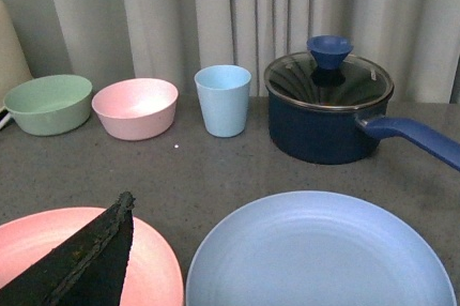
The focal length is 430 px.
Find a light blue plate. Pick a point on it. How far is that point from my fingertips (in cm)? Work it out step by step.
Where the fingertips would meet: pixel (303, 213), depth: about 10.0 cm
Light blue plate: pixel (308, 278), depth: about 38.7 cm
Forward = object depth - fingertip depth = 38.7 - 10.0 = 28.7 cm
Right of the fingertips: about 2.7 cm
Down from the fingertips: about 12.4 cm
Distance = sqrt(forward^2 + right^2 + down^2) = sqrt(28.7^2 + 2.7^2 + 12.4^2) = 31.4 cm
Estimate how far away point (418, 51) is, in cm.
68.4
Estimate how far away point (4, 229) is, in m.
0.390
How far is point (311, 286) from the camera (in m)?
0.379
